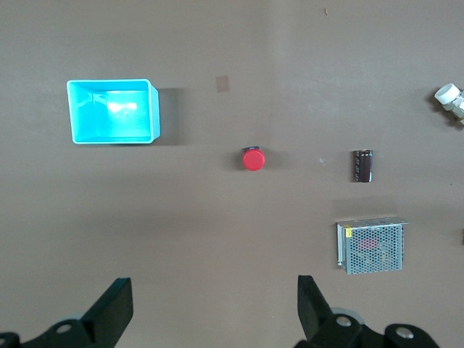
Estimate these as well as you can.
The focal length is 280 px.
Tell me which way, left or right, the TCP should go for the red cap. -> right
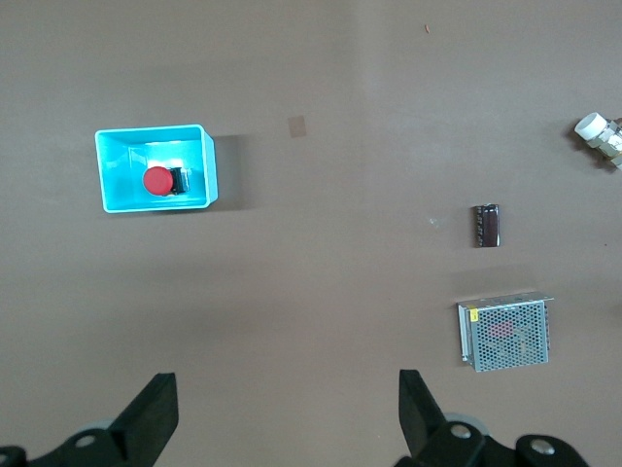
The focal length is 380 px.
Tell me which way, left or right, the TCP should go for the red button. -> left
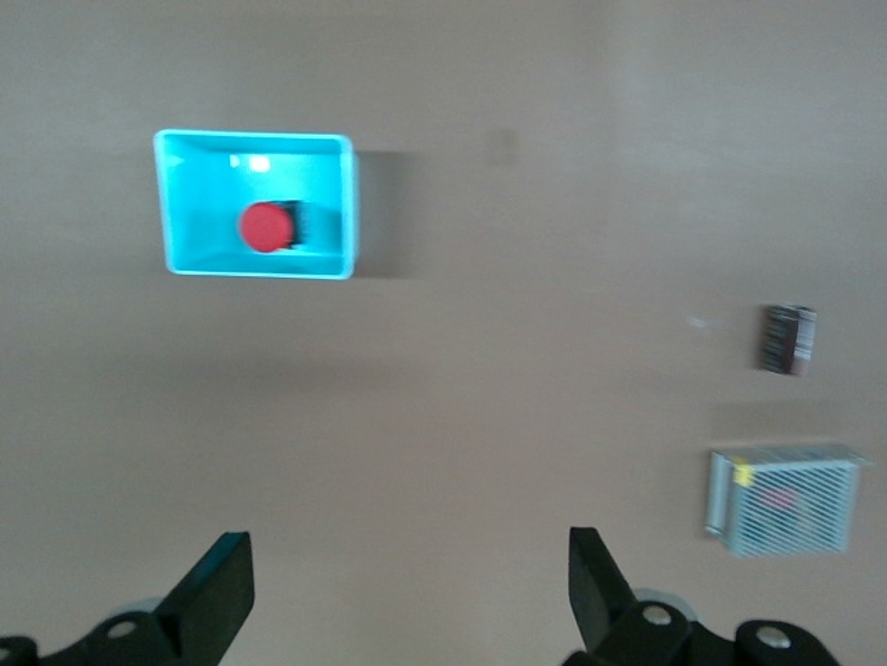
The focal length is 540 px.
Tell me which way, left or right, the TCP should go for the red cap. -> left
